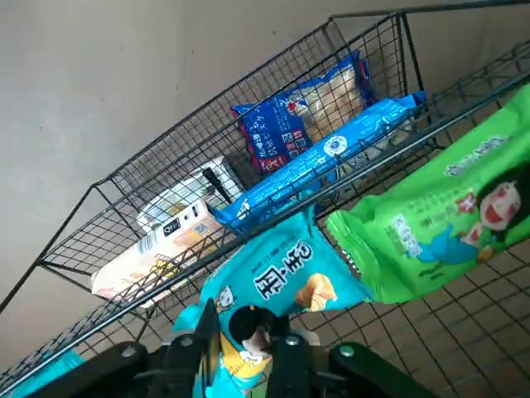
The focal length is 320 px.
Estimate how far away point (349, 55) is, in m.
0.418
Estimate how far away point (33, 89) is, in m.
0.476
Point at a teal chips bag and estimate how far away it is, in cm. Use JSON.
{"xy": [281, 274], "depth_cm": 13.3}
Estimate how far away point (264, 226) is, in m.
0.144
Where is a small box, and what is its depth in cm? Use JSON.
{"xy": [158, 249], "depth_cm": 32.7}
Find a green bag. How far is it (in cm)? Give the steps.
Position in the image: (447, 215)
Opposite edges: (428, 162), (491, 257)
Size in pixels = √((491 − 428)² + (257 − 162)²) = 114 px
Physical size ≈ 4.8 cm
Distance = focal length × physical size ÷ size in pixels = 320 × 4.8 ÷ 114 = 13.5 cm
